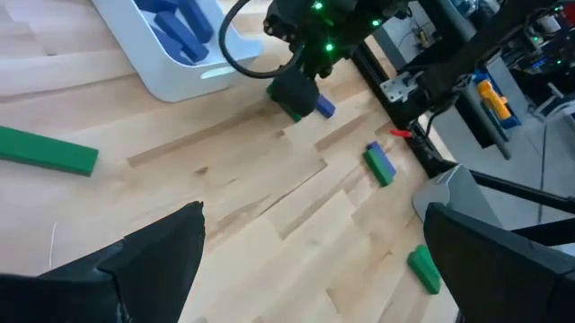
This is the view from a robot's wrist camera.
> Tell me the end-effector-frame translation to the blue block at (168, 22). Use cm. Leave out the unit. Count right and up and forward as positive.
[-17.3, +10.1, +32.6]
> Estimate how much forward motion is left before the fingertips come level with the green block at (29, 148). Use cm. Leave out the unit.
14.0
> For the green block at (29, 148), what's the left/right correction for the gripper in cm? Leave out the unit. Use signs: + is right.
-23.5
